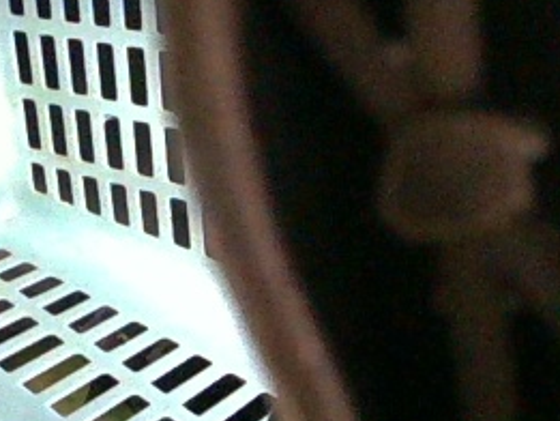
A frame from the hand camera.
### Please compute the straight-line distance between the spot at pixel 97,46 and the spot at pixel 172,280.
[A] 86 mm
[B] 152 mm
A

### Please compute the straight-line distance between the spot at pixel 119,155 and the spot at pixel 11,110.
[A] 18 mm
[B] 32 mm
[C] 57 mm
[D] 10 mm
C

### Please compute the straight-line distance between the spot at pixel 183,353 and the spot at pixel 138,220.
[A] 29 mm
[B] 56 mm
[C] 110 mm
B

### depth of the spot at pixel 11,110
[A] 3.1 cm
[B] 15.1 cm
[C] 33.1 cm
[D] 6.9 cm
C

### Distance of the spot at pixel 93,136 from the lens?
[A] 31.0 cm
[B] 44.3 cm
A

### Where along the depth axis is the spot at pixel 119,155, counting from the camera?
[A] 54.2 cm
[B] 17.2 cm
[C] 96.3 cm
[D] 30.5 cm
D

